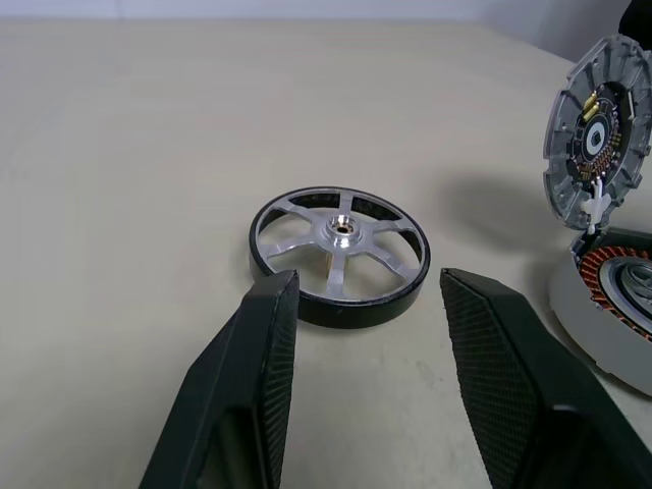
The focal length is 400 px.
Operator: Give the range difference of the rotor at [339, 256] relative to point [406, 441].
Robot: About 3.8cm.
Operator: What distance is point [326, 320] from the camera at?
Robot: About 16.9cm.
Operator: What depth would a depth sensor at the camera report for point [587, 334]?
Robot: About 17.3cm.
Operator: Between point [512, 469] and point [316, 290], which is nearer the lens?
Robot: Point [512, 469].
